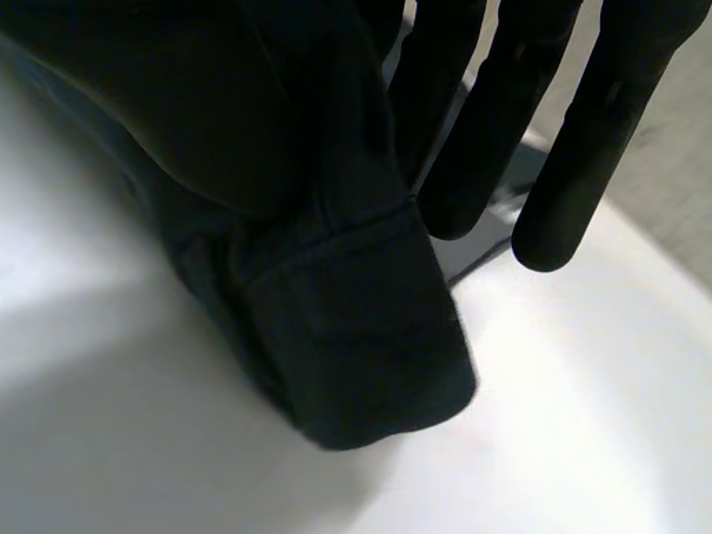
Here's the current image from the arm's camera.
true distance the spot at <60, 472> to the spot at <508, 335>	7.3 inches
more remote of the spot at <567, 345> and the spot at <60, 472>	The spot at <567, 345>
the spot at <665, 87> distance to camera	20.6 inches
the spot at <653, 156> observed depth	21.5 inches
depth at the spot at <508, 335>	9.7 inches
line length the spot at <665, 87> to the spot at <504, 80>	19.5 inches
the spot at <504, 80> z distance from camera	5.3 inches
